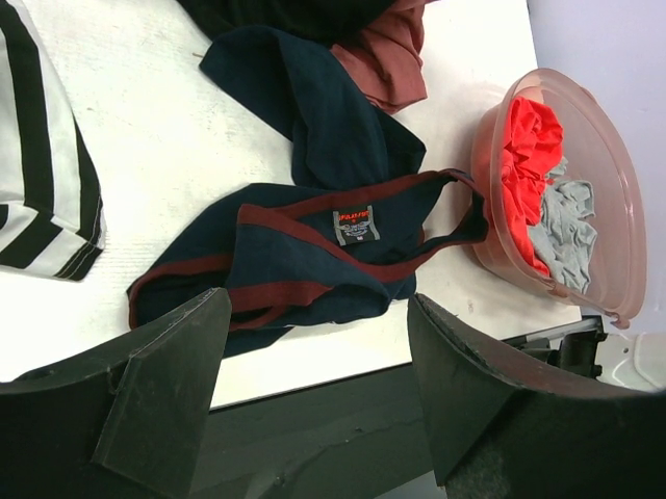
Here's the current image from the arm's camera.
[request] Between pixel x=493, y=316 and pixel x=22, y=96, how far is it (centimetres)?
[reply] approximately 61.6 centimetres
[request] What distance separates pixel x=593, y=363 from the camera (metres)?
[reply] approximately 0.498 metres
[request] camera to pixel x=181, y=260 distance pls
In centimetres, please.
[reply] approximately 35.1 centimetres
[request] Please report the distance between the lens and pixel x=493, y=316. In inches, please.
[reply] approximately 24.5 inches
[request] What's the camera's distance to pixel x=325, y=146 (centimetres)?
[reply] approximately 42.3 centimetres
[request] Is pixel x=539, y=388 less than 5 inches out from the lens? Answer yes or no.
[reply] yes
